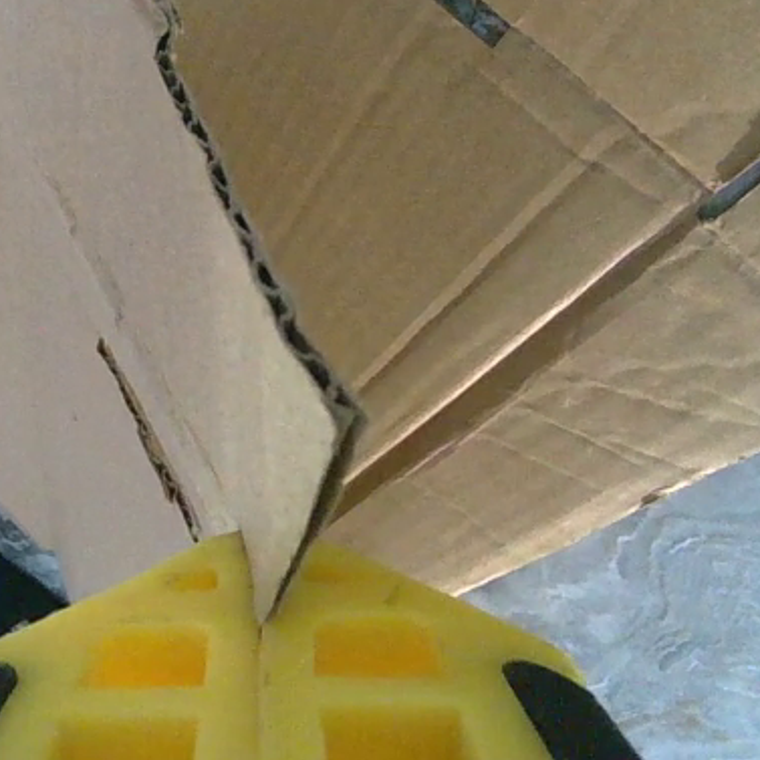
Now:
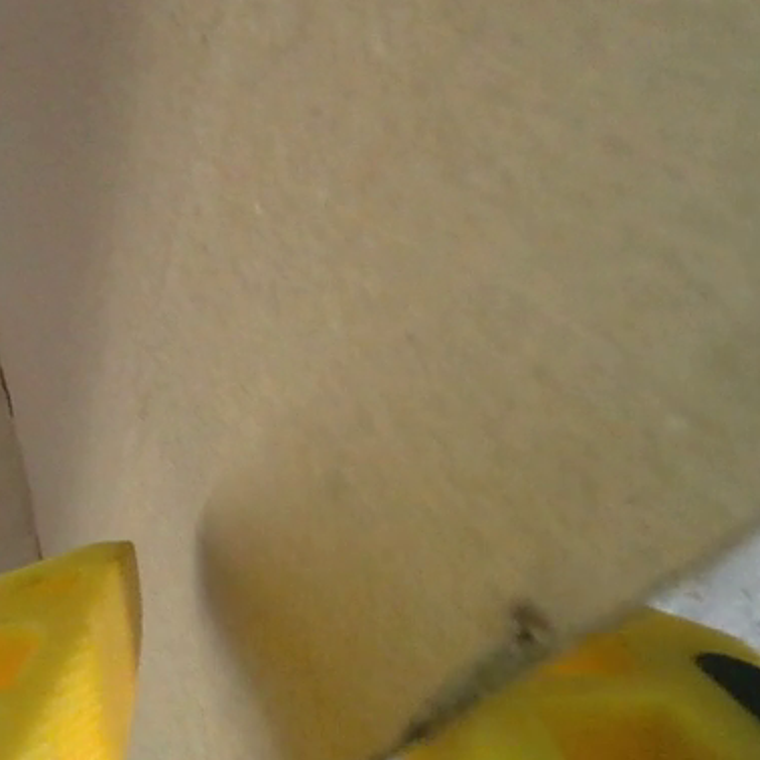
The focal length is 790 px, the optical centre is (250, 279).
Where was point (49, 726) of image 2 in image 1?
on the gripper
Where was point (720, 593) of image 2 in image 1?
out of view
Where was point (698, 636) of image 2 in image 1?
on the gripper
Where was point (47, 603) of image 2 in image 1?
on the gripper
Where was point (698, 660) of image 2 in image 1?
on the gripper
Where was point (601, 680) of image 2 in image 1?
on the gripper
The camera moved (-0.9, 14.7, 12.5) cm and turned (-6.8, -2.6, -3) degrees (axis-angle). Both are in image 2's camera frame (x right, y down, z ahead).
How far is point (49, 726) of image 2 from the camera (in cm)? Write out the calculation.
Same point in image 1: it moves with the camera, so can't triangulate
Estimated depth ≈ 6.2 cm
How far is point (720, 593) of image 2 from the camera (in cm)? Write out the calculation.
Same point in image 1: out of view, so can't triangulate
Estimated depth ≈ 21.6 cm
